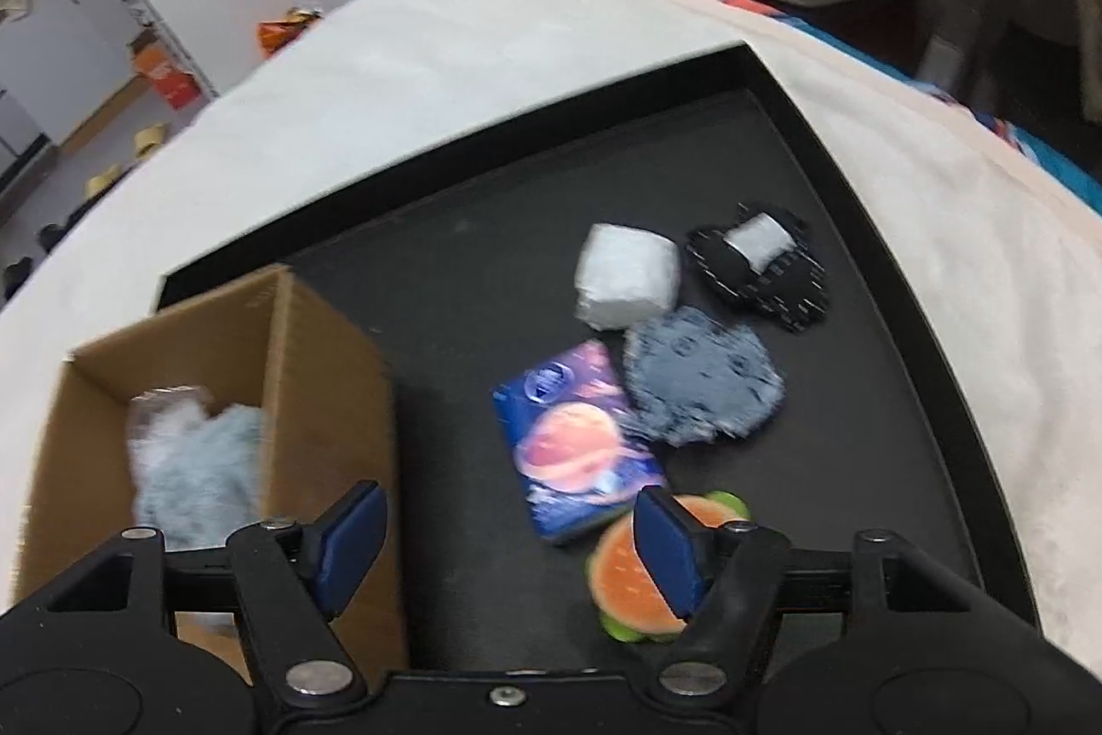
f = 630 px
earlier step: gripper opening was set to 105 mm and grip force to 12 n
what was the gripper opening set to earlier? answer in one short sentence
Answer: the gripper opening was set to 105 mm.
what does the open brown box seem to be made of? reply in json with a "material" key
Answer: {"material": "cardboard"}
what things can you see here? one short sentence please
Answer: there's a black tray holding a white lump, a black bundle with a white band, a fuzzy grey-blue thing, a planet-print packet and a round orange and green item, plus an open brown box, a white cloth and a black gripper.
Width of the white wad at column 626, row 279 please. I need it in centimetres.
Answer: 4.6
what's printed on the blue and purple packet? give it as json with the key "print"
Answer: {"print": "pink ringed planet"}
